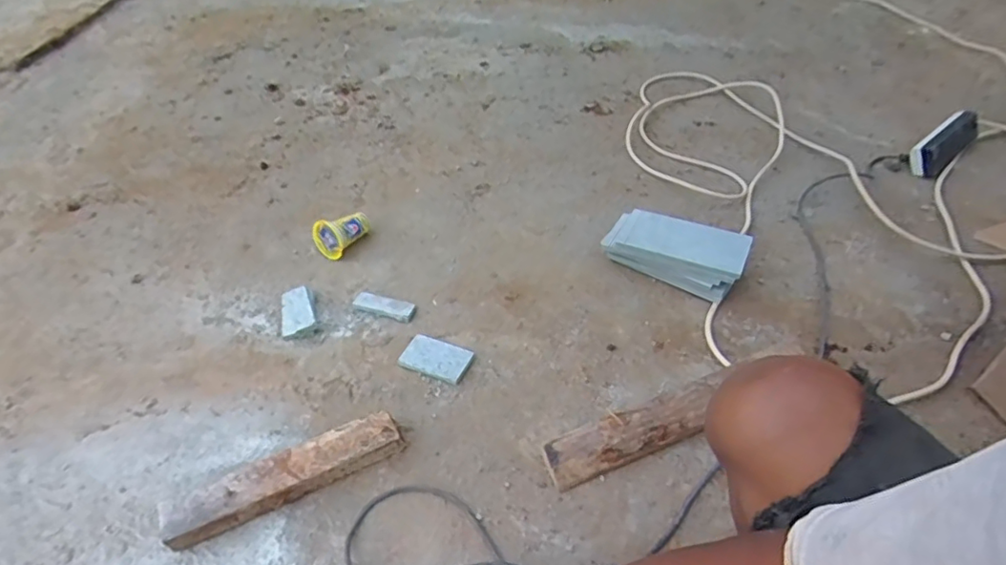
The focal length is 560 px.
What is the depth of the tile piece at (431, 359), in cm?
84.4
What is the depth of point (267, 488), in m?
0.683
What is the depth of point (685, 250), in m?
0.893
